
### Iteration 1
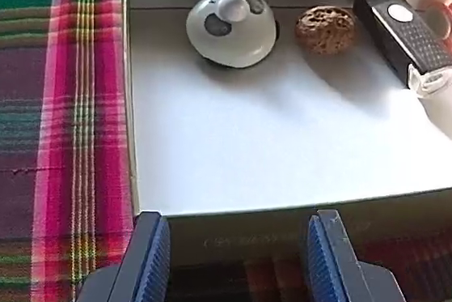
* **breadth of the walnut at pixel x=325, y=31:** 1.2 in

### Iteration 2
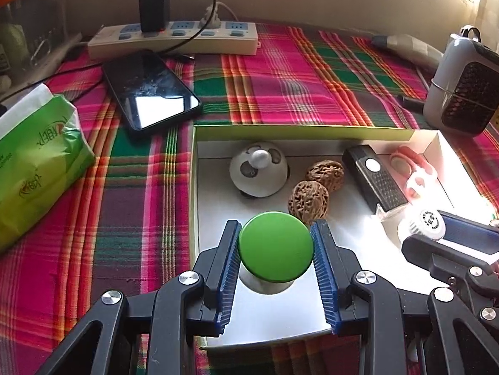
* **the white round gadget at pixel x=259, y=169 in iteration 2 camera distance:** 7.3 in
